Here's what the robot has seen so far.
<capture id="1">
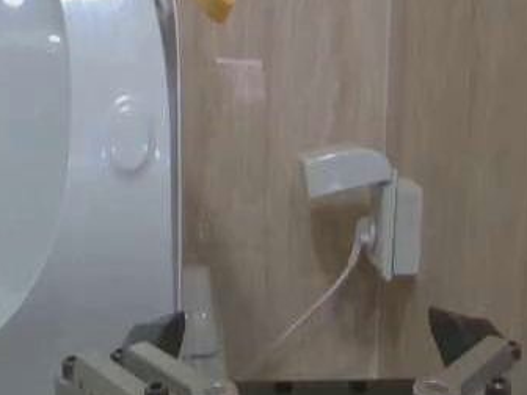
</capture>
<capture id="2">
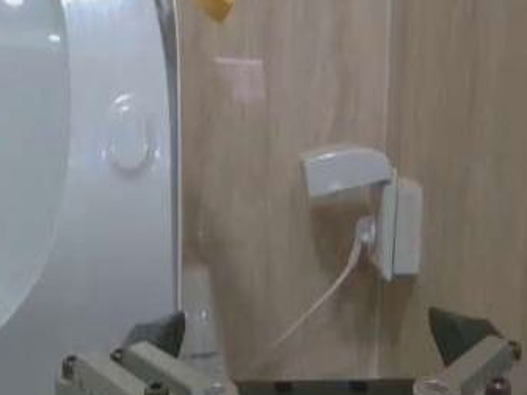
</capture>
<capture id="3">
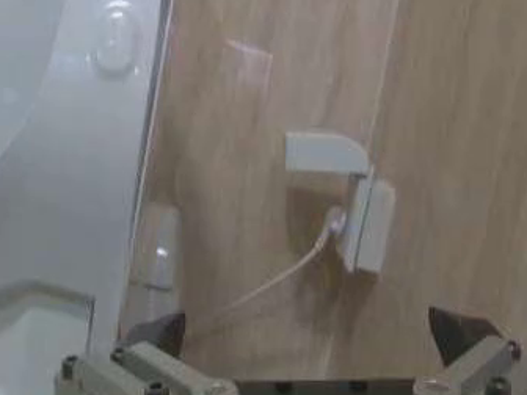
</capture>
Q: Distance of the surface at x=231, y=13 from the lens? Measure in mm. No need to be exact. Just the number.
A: 782
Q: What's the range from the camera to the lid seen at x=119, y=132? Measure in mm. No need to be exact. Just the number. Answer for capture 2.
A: 398
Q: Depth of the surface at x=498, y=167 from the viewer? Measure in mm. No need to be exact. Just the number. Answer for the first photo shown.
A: 466
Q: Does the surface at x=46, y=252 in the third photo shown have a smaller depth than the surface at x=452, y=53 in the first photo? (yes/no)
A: yes
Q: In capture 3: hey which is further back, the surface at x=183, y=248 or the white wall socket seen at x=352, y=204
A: surface at x=183, y=248
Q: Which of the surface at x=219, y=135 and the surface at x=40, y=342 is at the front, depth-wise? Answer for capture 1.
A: surface at x=40, y=342
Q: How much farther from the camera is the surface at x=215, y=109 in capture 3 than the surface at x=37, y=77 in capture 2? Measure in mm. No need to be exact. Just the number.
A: 323
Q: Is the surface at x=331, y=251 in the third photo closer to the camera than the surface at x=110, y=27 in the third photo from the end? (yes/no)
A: no
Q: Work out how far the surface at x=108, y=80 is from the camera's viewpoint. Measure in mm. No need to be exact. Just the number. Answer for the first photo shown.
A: 408
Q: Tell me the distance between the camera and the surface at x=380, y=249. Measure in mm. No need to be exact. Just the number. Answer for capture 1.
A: 663
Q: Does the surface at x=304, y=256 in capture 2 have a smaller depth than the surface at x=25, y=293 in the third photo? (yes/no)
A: no
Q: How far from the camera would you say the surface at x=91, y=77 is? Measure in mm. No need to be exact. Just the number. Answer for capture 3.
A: 403
